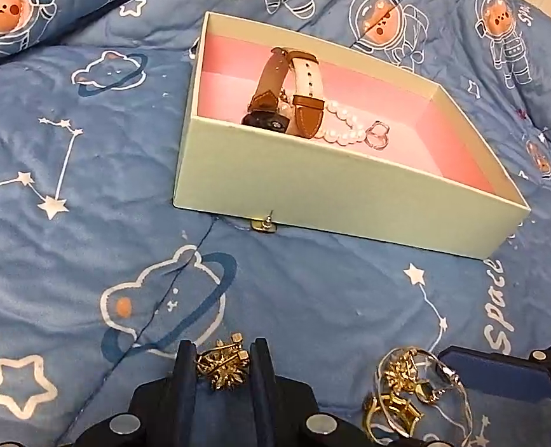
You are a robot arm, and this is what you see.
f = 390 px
Query: Say whether the point at x=480, y=202 sits closer to the lens than the gold snowflake ornament @ x=222, y=364 does.
Result: nope
Query: How much more distant than the point at x=387, y=399 is the point at x=462, y=131? I need it in mm. A rough figure will do.
Result: 128
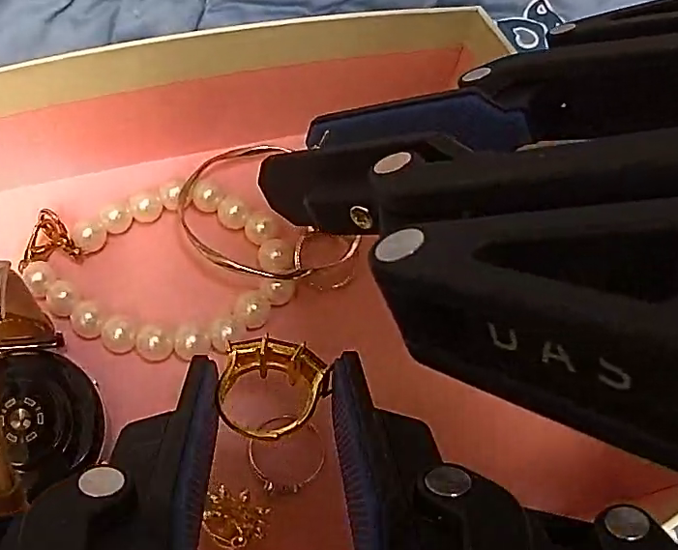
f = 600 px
Query: Say whether the point at x=192, y=46 sits closer to the lens than the point at x=203, y=242 does.
Result: yep
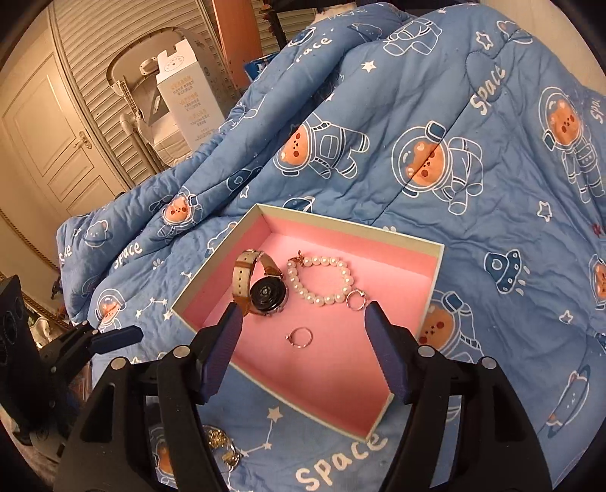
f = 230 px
Query: Say whether the point at x=189, y=70 sits closer to the lens than the brown-strap watch @ x=264, y=291 does.
Result: nope
